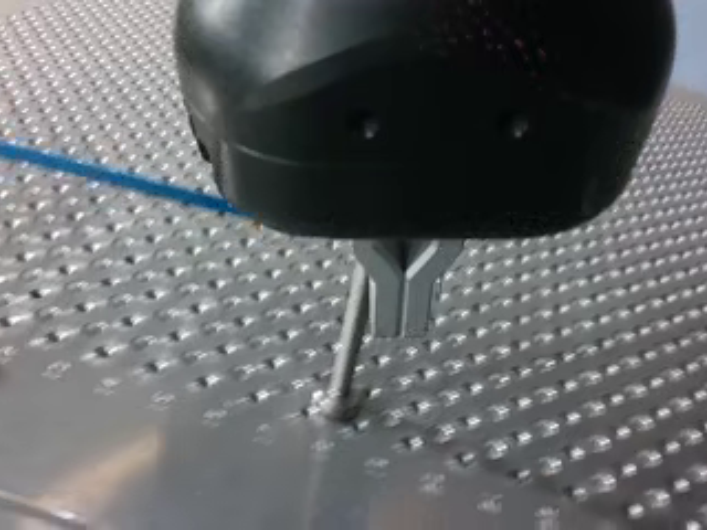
If you measured straight from point x=184, y=376 to the post at x=347, y=343 with a ruler, what would you get (cm)? Roughly is fine. Leave out the unit. 7
If you measured straight from point x=595, y=378 to point x=87, y=113 with a ruler, what would you get (cm)? Roughly is fine. Leave out the unit. 34
If you measured straight from point x=591, y=305 to point x=144, y=67 with a ruler, what would you get (cm)? Roughly is fine. Leave out the unit. 36
If you measured straight from point x=314, y=422 to point x=385, y=356 with a ruler, what would you get (cm)? Roughly is fine. Leave out the unit. 5
Tell me which of point x=385, y=356 and point x=314, y=422 is more distant from the lens. point x=385, y=356
Point x=87, y=113 farther than point x=595, y=378 by (cm)? Roughly is fine. Leave out the unit. 13
